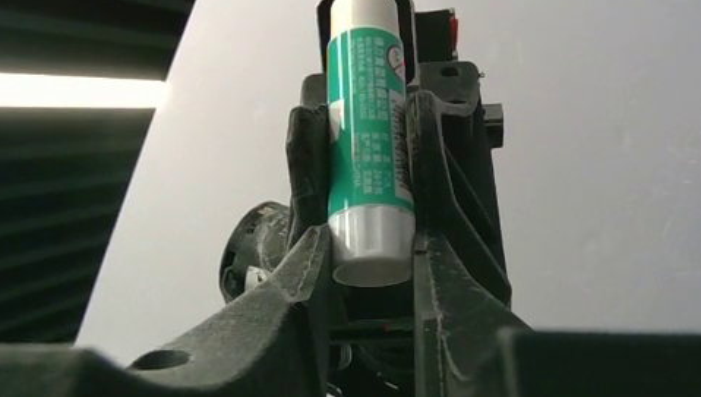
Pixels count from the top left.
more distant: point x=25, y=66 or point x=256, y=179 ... point x=25, y=66
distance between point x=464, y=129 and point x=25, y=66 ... 221.0 cm
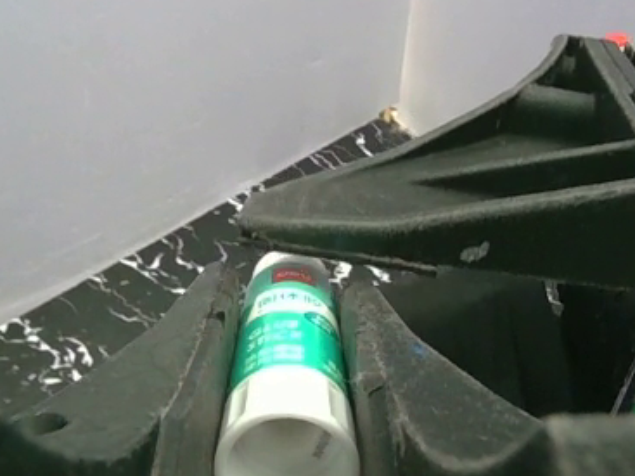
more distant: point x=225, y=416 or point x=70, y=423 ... point x=225, y=416
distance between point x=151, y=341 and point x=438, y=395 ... 4.1 cm
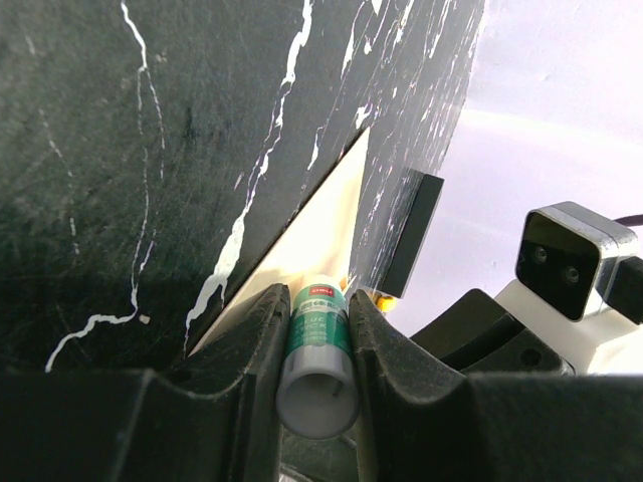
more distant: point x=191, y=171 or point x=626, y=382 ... point x=191, y=171
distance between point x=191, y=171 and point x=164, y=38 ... 2.5 cm
